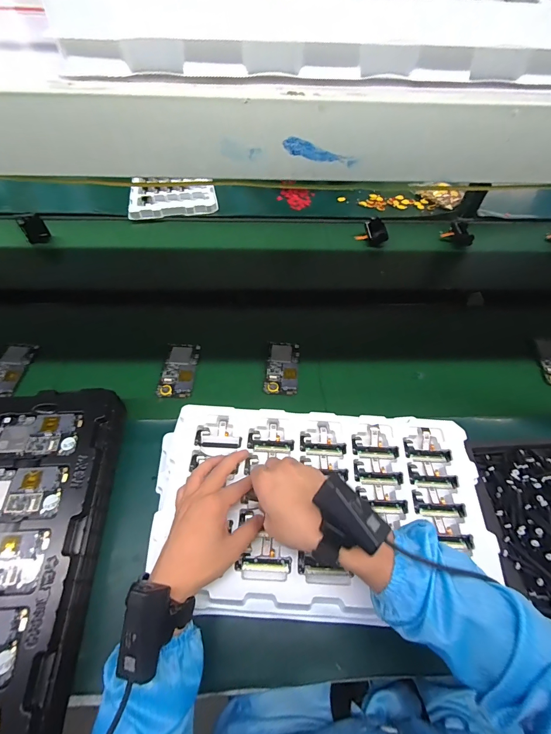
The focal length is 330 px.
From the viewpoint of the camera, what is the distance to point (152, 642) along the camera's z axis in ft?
0.945

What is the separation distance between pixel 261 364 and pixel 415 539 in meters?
0.411

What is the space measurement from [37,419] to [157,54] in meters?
0.501

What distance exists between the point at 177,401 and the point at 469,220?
0.944 m

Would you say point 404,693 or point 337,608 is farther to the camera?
point 404,693

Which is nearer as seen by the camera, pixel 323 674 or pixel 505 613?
pixel 505 613

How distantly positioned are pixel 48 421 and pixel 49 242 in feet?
1.959

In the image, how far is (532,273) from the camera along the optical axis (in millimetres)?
907

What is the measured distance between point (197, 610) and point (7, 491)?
0.310 meters

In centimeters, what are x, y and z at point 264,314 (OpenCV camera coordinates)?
(-2.4, -11.5, 71.8)

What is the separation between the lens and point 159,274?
79.6cm

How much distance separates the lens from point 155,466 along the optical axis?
533 mm

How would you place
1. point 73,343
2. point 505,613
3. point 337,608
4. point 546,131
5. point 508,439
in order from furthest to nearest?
point 73,343, point 508,439, point 337,608, point 505,613, point 546,131

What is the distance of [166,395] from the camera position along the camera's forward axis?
2.009ft

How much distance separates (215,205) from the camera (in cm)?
95.9

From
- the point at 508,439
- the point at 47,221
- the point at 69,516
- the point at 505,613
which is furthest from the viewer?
the point at 47,221

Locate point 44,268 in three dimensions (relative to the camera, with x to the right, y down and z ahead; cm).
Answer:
(-57.3, -24.5, 81.8)

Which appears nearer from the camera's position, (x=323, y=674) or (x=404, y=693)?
(x=323, y=674)

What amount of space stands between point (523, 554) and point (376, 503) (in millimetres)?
202

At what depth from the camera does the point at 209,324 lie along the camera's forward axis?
0.695 m

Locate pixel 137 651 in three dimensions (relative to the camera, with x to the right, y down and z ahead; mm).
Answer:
(-117, 242, 279)

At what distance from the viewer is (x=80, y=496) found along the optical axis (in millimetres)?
451

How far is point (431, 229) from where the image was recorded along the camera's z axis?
36.51 inches
